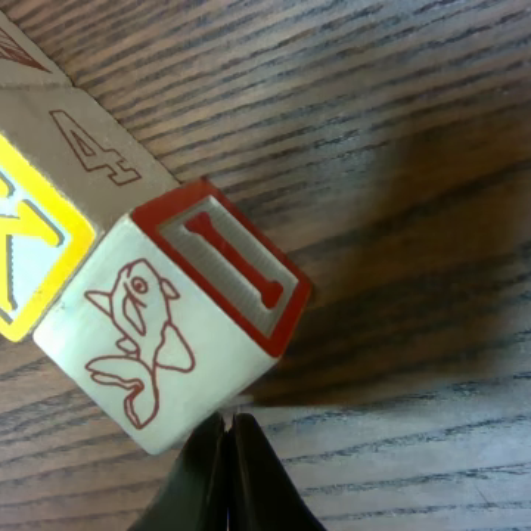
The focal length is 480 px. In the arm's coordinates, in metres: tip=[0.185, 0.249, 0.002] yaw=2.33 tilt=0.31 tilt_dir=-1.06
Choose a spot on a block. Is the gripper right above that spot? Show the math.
Block: at (208, 307)
Spot straight below the gripper: (243, 399)
Gap right in the image ≈ 0.003 m
Gap up in the image ≈ 0.037 m
Image right, in the arm's axes = (cos(yaw), sin(yaw)) = (cos(2.33), sin(2.33)) = (-0.688, 0.725)
Image up, in the arm's axes = (-sin(yaw), cos(yaw)) = (-0.725, -0.688)
Move = gap right × image right + gap up × image up = 0.003 × (-0.688, 0.725) + 0.037 × (-0.725, -0.688) = (-0.029, -0.023) m
Target = tip + move = (0.185, 0.249) + (-0.029, -0.023) = (0.156, 0.226) m
Length of the move = √((-0.029)² + (-0.023)²) = 0.037 m
Lined up (within 0.02 m)? 0.037 ≥ 0.02, so no
